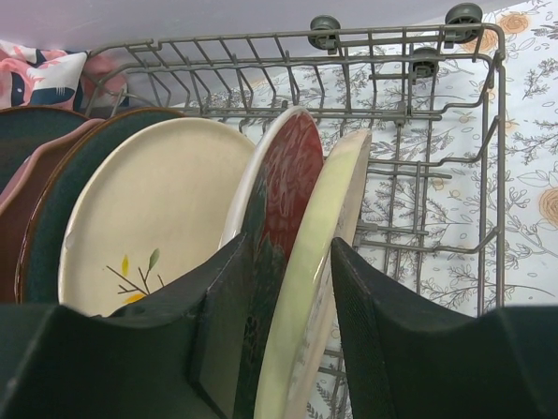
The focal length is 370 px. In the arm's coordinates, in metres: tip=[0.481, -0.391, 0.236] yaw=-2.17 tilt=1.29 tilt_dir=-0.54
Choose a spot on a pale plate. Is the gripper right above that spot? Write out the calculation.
Pale plate: at (146, 222)
Spot straight below the gripper: (289, 245)
Gap right in the picture ~ -0.106 m
Gap up in the picture ~ 0.037 m
Picture right, in the arm's axes = (cos(yaw), sin(yaw)) = (cos(-2.17), sin(-2.17)) = (-0.564, -0.826)
Picture up, in the arm's axes = (-sin(yaw), cos(yaw)) = (0.826, -0.564)
Move = gap right * picture right + gap up * picture up = -0.106 * (-0.564, -0.826) + 0.037 * (0.826, -0.564) = (0.090, 0.067) m
New position = tip + move = (0.481, -0.391) + (0.090, 0.067) = (0.571, -0.324) m
Distance to move = sqrt(0.090**2 + 0.067**2) = 0.112 m
Lined up (within 0.02 m)? 0.112 >= 0.02, so no
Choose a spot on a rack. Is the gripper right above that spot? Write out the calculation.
Rack: at (377, 79)
Spot straight below the gripper: (289, 245)
Gap right in the picture ~ 0.055 m
Gap up in the picture ~ 0.219 m
Picture right, in the arm's axes = (cos(yaw), sin(yaw)) = (cos(-2.17), sin(-2.17)) = (-0.564, -0.826)
Picture up, in the arm's axes = (-sin(yaw), cos(yaw)) = (0.826, -0.564)
Move = gap right * picture right + gap up * picture up = 0.055 * (-0.564, -0.826) + 0.219 * (0.826, -0.564) = (0.150, -0.169) m
New position = tip + move = (0.481, -0.391) + (0.150, -0.169) = (0.631, -0.560) m
Distance to move = sqrt(0.150**2 + (-0.169)**2) = 0.226 m
Lined up (within 0.02 m)? 0.226 >= 0.02, so no
